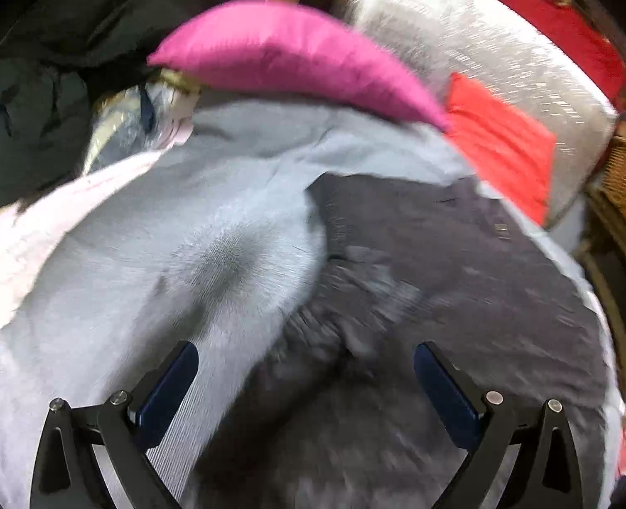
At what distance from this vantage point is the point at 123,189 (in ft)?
0.784

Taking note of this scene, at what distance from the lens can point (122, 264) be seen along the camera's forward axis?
16.1 centimetres

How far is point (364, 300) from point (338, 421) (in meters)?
0.070

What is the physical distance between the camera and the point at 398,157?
0.334 m

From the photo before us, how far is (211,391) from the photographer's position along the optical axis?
11.8cm

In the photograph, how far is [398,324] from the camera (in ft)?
0.454

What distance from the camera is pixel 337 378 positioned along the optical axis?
128mm

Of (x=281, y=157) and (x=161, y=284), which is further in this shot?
(x=281, y=157)

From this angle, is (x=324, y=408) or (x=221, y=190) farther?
(x=221, y=190)

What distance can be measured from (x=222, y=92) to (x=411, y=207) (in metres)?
0.312

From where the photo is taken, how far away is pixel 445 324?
143mm

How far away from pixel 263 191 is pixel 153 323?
171 mm

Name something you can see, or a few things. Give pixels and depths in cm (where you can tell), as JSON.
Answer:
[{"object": "dark grey quilted jacket", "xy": [451, 275], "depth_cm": 17.2}, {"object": "pink pillow", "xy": [297, 55], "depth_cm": 22.3}, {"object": "pale grey bed cover", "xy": [139, 254], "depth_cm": 17.1}, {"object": "wicker basket", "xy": [621, 171]}, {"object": "red cushion", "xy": [501, 151], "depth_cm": 50.2}, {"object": "silver quilted panel", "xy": [451, 38]}]

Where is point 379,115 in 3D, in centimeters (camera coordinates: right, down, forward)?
(10.3, -21.3, 34.1)

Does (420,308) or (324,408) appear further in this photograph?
(420,308)

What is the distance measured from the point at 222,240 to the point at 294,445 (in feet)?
0.511

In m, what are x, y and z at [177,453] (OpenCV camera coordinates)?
(-0.068, 0.099, 0.085)

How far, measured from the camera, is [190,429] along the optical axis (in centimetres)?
9.9
